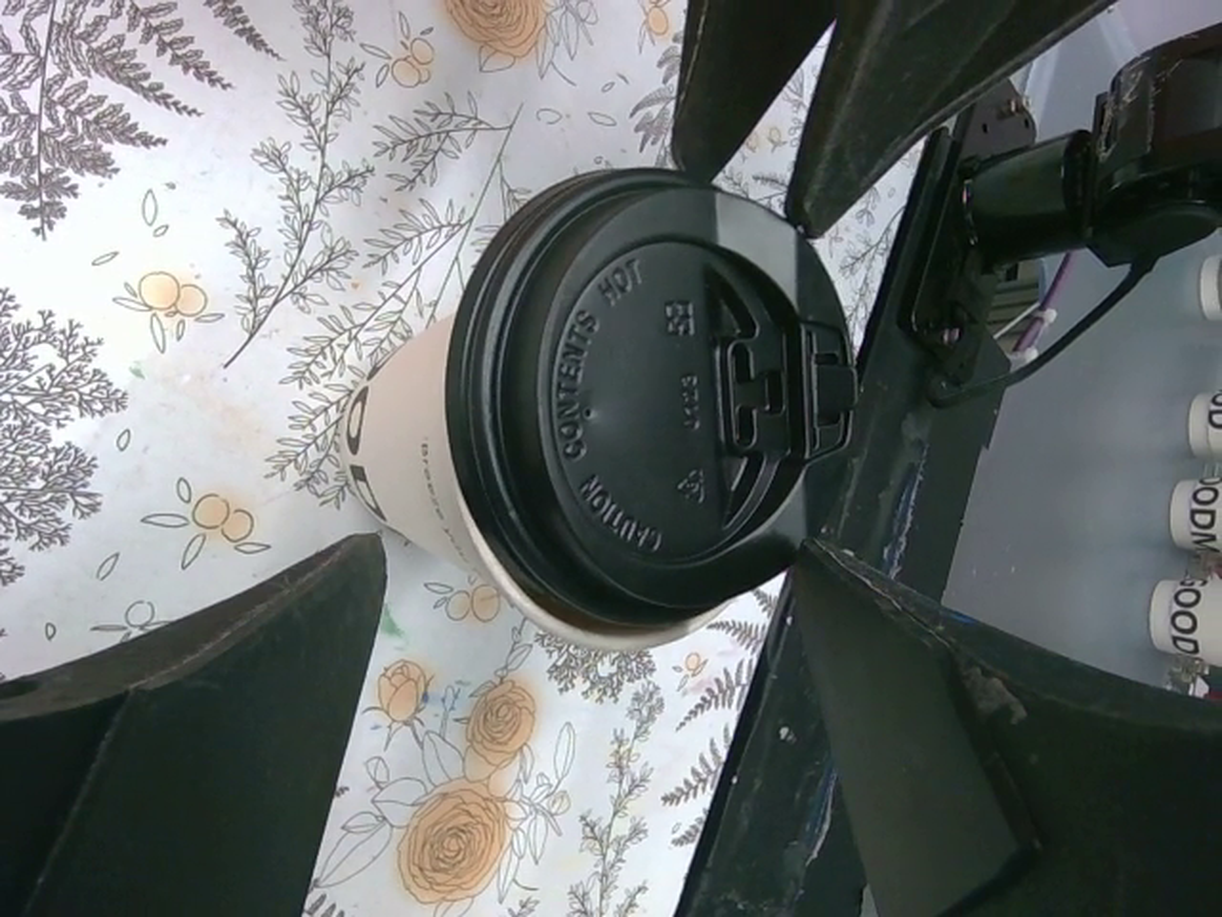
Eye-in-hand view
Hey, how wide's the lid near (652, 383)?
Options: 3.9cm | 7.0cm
7.0cm
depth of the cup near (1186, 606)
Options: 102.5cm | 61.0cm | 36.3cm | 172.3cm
61.0cm
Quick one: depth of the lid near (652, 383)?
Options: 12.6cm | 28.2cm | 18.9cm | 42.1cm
12.6cm
